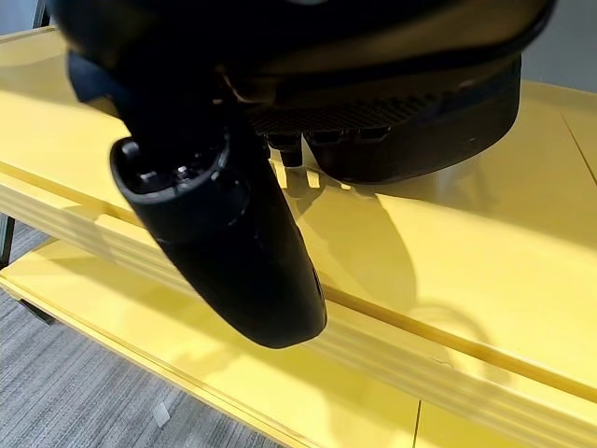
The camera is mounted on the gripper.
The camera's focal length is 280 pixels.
If I'm looking through this camera, how far away is pixel (110,18)?
a: 3.9 cm b: 7.5 cm
a
i need the depth for pixel (314,107)
a: 3.3 cm b: 5.9 cm c: 10.6 cm
b
Depth to pixel (280,191), please.
a: 6.8 cm b: 14.2 cm c: 9.8 cm d: 20.4 cm
a
Based on this photo, what's the distance between pixel (308,170) and pixel (280,191)?
a: 11.9 cm b: 29.8 cm c: 18.8 cm d: 7.5 cm
a
How far does the camera sit from pixel (351,324)?
a: 11.6 cm b: 6.0 cm
a
For pixel (276,228) and pixel (218,379), which is farther from the camera?
a: pixel (276,228) b: pixel (218,379)
b
Distance between pixel (314,107) and pixel (110,18) please
a: 1.8 cm b: 0.9 cm c: 3.6 cm
c
